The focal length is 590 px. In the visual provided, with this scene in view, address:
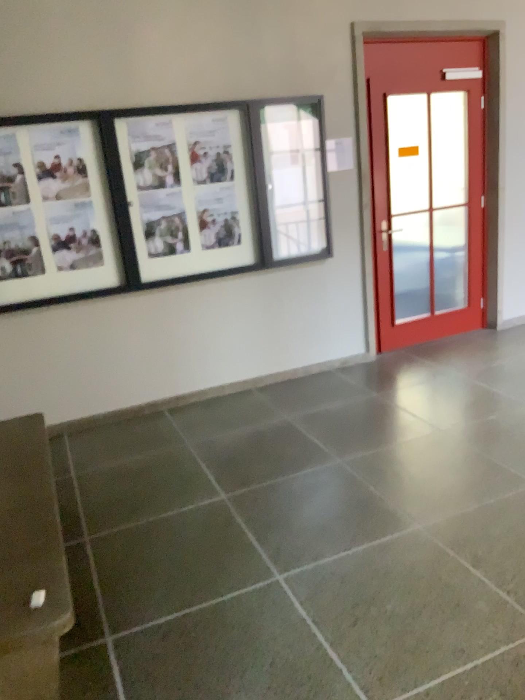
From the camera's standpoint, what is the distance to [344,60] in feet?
13.5

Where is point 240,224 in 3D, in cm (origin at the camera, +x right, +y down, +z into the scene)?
(-15, -83, 414)

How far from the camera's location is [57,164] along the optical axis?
3598 millimetres

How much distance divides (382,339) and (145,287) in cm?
201

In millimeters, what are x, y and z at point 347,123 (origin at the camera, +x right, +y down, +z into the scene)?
(620, -1582, 4246)

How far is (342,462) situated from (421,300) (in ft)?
7.42

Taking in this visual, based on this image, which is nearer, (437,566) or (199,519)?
(437,566)

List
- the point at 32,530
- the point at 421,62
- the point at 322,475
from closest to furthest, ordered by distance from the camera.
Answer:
the point at 32,530, the point at 322,475, the point at 421,62

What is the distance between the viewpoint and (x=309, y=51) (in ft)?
13.2

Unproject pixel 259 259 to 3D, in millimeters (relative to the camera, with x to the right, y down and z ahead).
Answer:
(-11, -592, 4223)

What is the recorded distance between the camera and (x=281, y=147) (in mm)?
4133

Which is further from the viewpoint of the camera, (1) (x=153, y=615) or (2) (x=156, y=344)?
(2) (x=156, y=344)

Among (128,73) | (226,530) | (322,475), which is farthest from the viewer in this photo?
(128,73)

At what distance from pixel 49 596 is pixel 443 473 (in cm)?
198

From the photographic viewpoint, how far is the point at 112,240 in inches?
151

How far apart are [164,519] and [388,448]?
1291 mm

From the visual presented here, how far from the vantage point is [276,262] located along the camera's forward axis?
14.0ft

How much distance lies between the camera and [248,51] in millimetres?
3889

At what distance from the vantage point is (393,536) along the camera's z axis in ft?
8.30

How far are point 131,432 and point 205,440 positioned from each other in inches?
21.0

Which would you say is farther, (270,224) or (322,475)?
(270,224)

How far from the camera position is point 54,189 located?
3.62 m

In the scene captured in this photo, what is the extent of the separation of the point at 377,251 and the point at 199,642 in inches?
132
